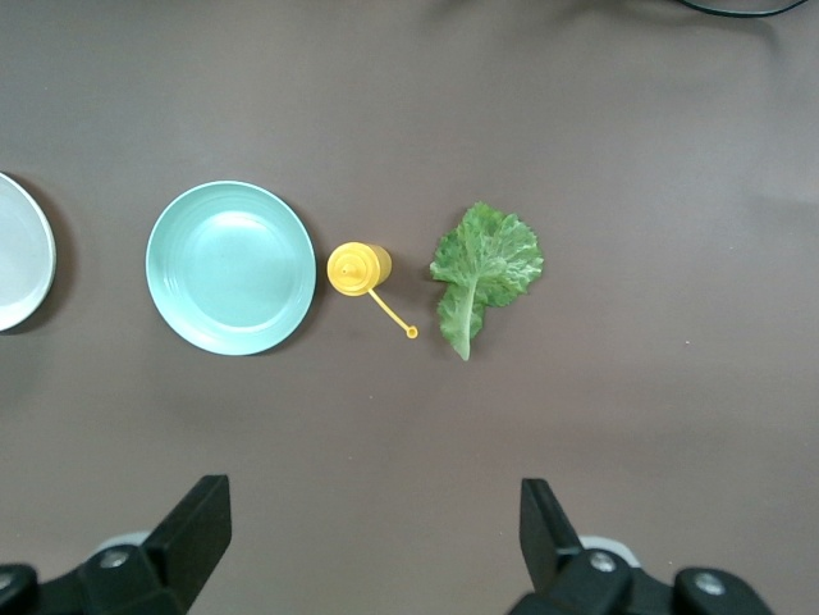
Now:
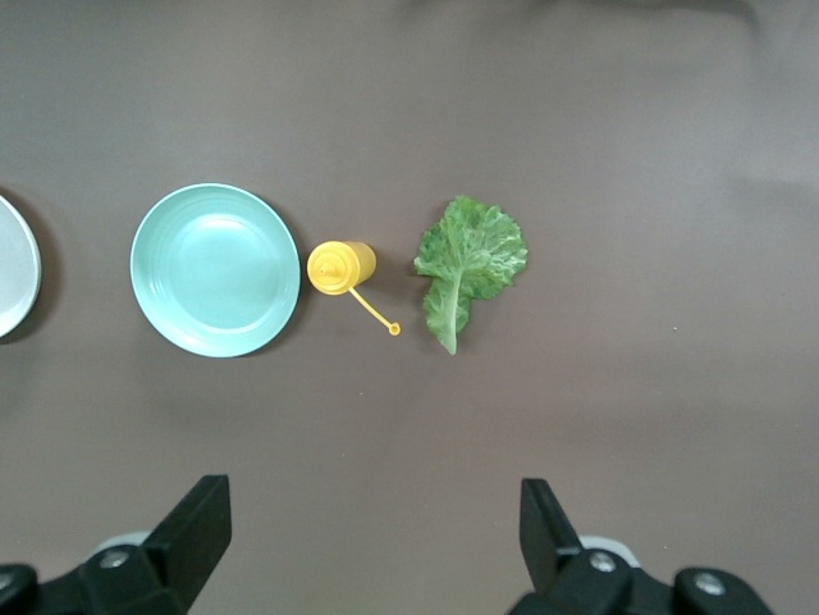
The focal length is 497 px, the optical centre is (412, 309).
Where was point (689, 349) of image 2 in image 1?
[700, 363]
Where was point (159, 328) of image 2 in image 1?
[171, 324]
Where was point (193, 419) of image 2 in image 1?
[201, 416]
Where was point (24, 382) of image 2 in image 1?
[33, 373]
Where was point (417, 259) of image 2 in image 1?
[433, 264]
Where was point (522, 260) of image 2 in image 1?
[538, 269]
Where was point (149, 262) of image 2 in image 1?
[164, 256]
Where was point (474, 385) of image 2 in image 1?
[484, 391]
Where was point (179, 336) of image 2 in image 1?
[191, 332]
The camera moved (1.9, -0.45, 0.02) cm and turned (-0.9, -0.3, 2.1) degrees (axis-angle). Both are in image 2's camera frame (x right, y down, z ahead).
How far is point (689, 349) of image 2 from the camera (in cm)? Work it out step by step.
Same point in image 1: (700, 363)
Lens distortion: small
Corrected for the turn = (700, 363) rotated by (0.9, 0.3, -2.1) degrees = (705, 345)
Disparity in x = 705 - 689 = 16 px
Pixels from centre = 705 - 412 = 293 px
Depth = (focal length × move right - pixels from centre × move ahead) / disparity = (497 × 1.9 - 293 × 0.02) / 16 = (944.3 - 5.86) / 16 = 938.44 / 16 = 58.7 cm
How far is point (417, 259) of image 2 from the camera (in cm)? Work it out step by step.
Same point in image 1: (433, 264)
Lens distortion: small
Corrected for the turn = (433, 264) rotated by (0.9, 0.3, -2.1) degrees = (434, 255)
Disparity in x = 434 - 417 = 17 px
Pixels from centre = 434 - 412 = 22 px
Depth = (focal length × move right - pixels from centre × move ahead) / disparity = (497 × 1.9 - 22 × 0.02) / 17 = (944.3 - 0.44) / 17 = 943.86 / 17 = 55.5 cm
